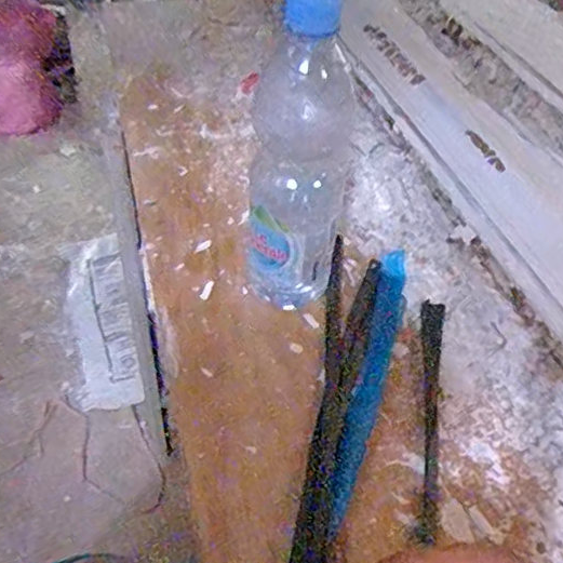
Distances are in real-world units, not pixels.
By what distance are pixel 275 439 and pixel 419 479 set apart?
9.9cm

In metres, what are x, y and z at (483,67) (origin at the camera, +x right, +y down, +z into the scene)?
(0.262, -0.277, 0.790)

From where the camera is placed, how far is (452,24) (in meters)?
0.868

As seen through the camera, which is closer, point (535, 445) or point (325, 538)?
point (325, 538)

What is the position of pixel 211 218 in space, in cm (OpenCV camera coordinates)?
(-6.5, -5.8, 56.9)

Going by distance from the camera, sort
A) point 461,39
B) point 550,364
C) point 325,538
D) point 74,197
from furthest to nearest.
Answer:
point 74,197 → point 461,39 → point 550,364 → point 325,538

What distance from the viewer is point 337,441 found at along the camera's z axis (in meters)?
0.413

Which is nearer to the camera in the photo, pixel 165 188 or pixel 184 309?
pixel 184 309

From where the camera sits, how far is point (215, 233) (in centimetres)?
55.7

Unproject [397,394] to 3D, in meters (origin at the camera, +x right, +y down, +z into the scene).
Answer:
(0.084, 0.082, 0.441)

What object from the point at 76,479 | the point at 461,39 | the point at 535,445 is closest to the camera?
the point at 535,445

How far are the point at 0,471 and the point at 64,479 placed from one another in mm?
138

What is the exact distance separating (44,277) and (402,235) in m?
1.355

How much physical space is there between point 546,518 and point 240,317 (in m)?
0.257

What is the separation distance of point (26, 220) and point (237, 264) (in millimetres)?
1548

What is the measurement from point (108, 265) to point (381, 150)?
1.184 m

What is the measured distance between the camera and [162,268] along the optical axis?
1.743 ft

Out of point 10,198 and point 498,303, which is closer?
point 498,303

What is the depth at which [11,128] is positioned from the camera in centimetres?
225.9

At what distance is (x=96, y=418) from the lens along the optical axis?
4.458 ft

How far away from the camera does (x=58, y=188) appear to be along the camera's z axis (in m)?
1.985

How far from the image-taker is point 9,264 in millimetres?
1714

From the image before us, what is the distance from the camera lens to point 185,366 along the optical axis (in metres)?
0.454
